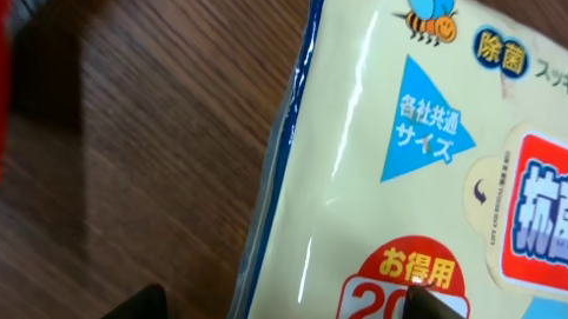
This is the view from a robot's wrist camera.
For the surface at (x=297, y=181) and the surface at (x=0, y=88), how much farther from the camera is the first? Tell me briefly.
0.8 in behind.
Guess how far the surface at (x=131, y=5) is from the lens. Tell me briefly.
About 4.2 in from the camera.
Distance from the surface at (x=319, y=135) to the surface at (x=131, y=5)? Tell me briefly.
About 2.6 in apart.
